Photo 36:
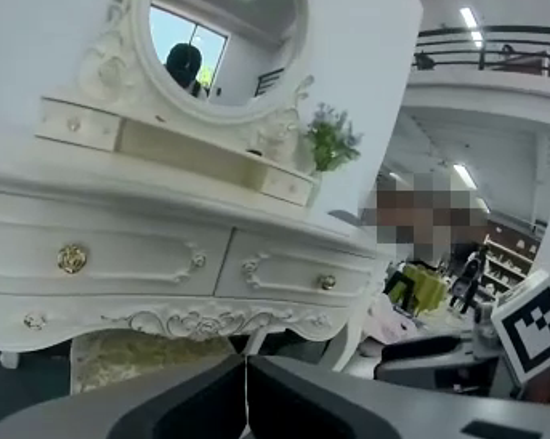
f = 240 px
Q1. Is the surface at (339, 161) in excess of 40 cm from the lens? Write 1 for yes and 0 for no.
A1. 1

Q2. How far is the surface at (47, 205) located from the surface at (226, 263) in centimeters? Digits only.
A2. 24

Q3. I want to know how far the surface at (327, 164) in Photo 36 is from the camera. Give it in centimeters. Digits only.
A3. 84

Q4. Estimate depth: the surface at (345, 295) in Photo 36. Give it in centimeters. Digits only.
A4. 50

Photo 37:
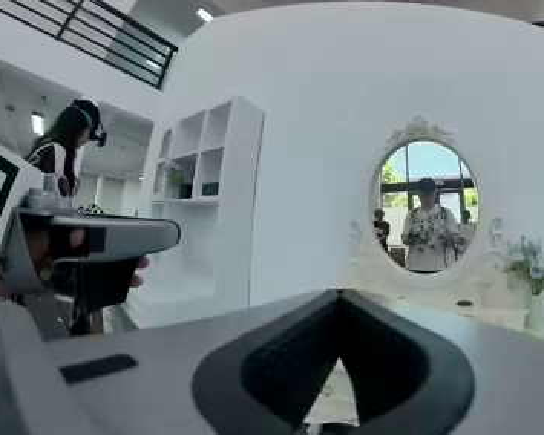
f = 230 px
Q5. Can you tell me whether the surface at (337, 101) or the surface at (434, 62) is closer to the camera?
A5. surface at (434, 62)

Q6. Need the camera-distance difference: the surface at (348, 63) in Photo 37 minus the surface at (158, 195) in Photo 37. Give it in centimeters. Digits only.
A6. -76

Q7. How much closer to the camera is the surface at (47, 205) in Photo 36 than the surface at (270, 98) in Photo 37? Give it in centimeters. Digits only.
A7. 126

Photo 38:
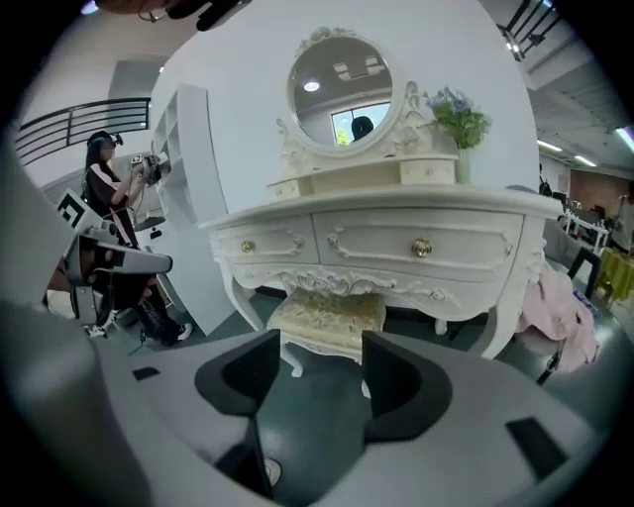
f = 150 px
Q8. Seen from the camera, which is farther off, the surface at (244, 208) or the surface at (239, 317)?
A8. surface at (239, 317)

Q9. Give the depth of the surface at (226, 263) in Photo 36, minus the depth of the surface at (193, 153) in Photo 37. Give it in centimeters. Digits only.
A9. -120

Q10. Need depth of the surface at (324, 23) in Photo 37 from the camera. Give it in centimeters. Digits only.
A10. 122

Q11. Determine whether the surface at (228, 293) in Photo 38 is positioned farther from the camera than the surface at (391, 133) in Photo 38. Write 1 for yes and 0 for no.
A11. 1

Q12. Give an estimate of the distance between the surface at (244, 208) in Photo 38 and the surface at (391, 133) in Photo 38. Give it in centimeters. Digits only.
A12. 93

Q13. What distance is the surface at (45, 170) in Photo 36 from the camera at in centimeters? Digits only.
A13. 17

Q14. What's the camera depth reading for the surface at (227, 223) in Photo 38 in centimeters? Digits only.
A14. 38

